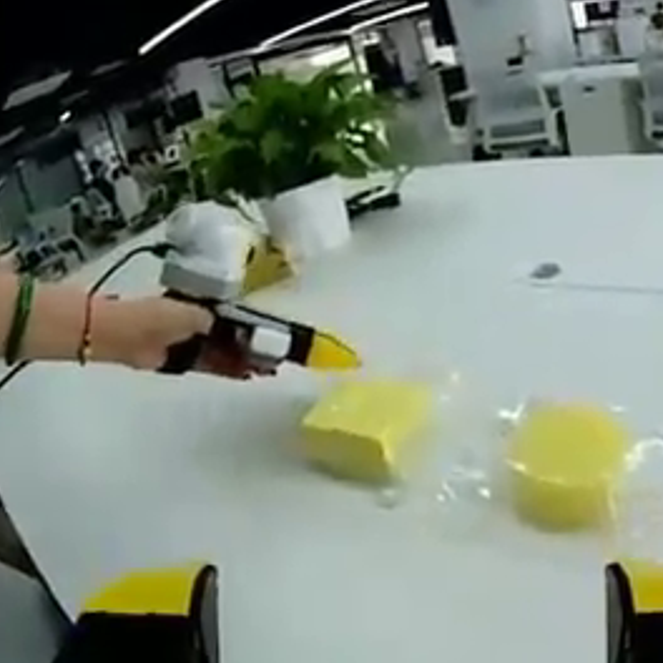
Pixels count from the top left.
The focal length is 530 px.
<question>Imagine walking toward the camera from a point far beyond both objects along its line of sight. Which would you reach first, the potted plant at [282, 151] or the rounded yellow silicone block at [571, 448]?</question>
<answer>the potted plant</answer>
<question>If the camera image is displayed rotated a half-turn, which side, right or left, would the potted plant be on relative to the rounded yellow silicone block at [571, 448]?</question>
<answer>right</answer>
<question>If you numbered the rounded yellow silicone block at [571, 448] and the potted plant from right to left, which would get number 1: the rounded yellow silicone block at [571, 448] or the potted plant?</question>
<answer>the rounded yellow silicone block</answer>
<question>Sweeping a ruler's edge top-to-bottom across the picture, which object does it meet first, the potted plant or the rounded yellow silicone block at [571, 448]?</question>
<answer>the potted plant</answer>
